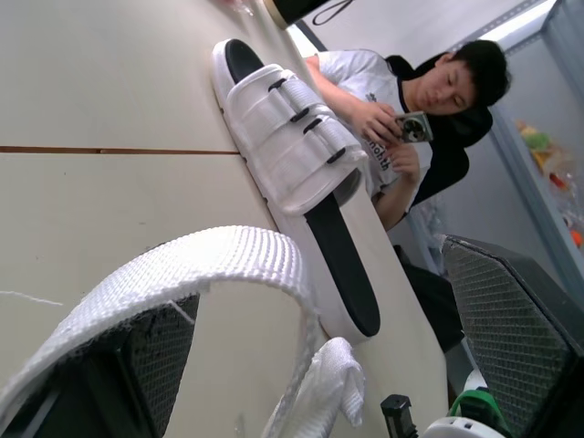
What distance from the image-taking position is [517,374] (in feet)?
0.23

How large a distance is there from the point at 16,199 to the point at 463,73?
1.06m

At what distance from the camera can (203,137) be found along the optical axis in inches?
9.41

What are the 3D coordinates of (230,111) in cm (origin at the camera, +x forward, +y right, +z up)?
(26.6, -4.6, 8.0)

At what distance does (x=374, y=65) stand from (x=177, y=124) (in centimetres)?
94.9

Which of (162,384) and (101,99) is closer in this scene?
(162,384)

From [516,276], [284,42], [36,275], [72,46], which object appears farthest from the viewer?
[284,42]

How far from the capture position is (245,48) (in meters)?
0.30

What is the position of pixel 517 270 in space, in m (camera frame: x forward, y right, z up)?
(0.070, 0.044, -0.010)

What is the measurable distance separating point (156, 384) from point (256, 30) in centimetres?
45.9

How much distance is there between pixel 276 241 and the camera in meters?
0.08

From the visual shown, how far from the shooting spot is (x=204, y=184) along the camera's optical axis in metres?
0.22

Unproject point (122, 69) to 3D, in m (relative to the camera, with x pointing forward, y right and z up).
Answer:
(0.195, -0.093, 0.082)

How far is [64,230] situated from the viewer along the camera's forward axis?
5.14 inches

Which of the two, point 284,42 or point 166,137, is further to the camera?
point 284,42

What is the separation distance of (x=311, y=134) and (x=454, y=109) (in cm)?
91.5

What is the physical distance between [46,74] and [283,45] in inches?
17.41

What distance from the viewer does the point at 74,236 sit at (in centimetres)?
13.3

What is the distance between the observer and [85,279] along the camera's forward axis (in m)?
0.13

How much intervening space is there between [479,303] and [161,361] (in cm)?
7.1

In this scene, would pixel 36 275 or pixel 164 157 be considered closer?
pixel 36 275

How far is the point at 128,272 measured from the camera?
66mm

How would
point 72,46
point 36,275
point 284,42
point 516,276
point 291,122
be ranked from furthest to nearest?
point 284,42 > point 291,122 > point 72,46 > point 36,275 > point 516,276
